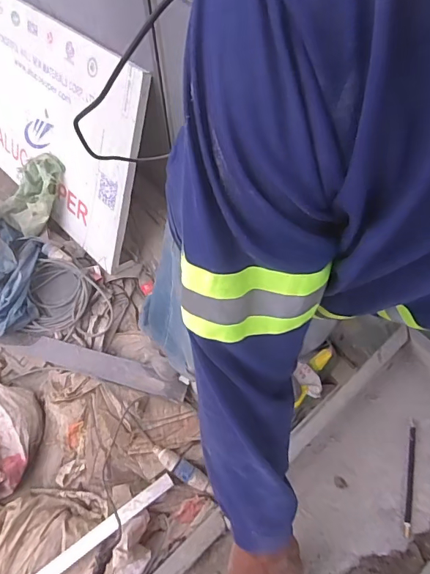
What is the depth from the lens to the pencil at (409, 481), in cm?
59.7
